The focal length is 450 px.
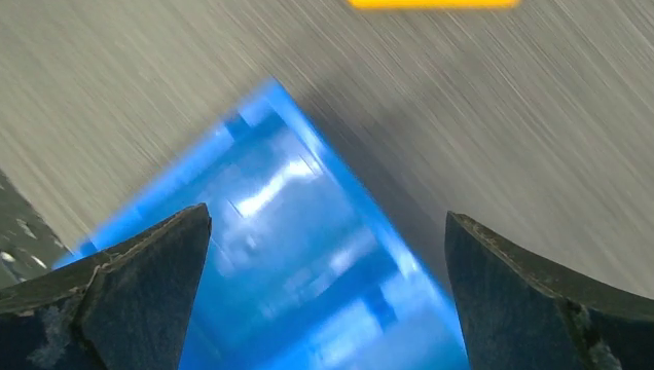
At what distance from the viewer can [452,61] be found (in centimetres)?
35.9

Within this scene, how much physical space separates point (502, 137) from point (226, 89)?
238 millimetres

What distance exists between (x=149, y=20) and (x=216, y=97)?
91 millimetres

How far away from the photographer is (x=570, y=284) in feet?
0.283

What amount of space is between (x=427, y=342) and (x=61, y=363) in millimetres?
364

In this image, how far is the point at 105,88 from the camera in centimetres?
40.5

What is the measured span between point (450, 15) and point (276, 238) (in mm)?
240

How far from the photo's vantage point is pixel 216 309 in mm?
418

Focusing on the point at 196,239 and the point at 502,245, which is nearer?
the point at 502,245

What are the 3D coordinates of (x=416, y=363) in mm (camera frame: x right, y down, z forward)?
(80, 158, 396)

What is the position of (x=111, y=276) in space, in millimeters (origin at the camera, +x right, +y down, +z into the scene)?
(-43, 18, 89)

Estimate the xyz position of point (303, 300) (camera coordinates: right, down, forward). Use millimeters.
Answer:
(-21, 103, 400)

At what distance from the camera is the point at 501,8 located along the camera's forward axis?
1.141 feet

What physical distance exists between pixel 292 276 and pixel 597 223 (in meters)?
0.262

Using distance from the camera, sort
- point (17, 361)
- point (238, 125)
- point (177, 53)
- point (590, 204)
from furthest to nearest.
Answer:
point (177, 53) > point (590, 204) > point (238, 125) > point (17, 361)

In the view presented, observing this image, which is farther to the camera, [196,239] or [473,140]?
[473,140]

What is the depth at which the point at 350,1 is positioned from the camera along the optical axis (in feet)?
1.193

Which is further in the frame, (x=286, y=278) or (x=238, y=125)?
(x=286, y=278)

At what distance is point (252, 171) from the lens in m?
0.392

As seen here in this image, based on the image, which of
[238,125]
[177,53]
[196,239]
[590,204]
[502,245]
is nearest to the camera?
[502,245]

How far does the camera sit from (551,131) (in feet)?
1.169

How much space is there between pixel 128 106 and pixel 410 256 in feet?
0.954

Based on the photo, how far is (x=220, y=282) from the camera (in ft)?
1.354
